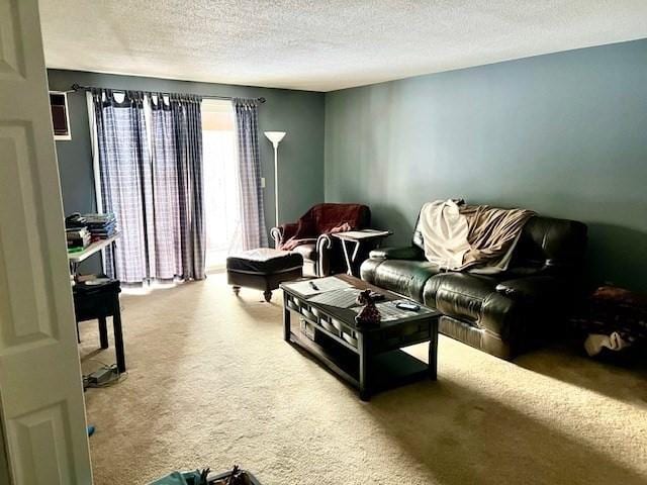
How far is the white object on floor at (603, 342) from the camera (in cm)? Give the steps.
Endpoints: (584, 350), (629, 342)
True size ~ 32.1 cm
Size in the image = sqrt((629 - 584)**2 + (350 - 342)**2) = 46 px
Focal length ~ 460 px
Depth = focal length * true size / size in the image = 460 * 32.1 / 46 = 321.0 cm
